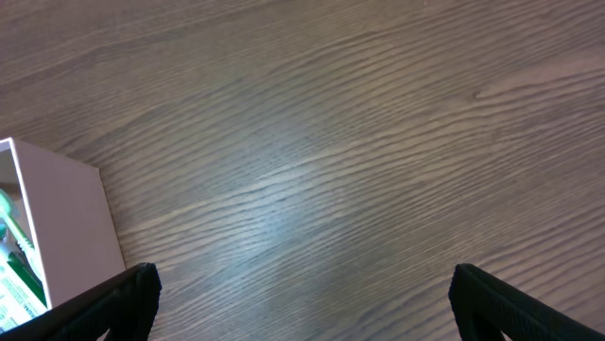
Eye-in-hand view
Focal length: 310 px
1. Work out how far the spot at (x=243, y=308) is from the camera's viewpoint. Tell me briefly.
Close to 30.1cm.
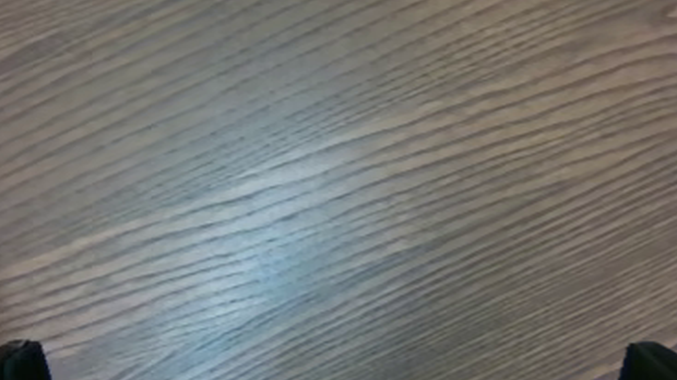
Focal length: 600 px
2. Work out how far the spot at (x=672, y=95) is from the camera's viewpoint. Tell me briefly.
Close to 34.7cm.
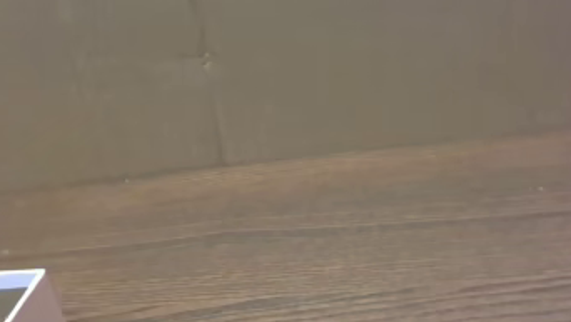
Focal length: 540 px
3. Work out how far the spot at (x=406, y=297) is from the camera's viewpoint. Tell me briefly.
Close to 39.5cm.
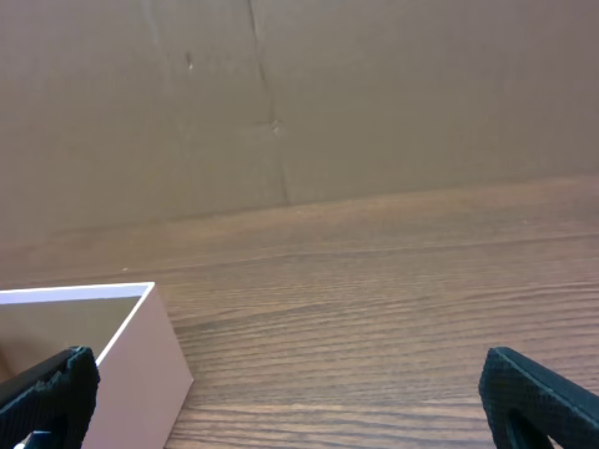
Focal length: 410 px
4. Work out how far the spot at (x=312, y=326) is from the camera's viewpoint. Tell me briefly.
Close to 38.6cm.
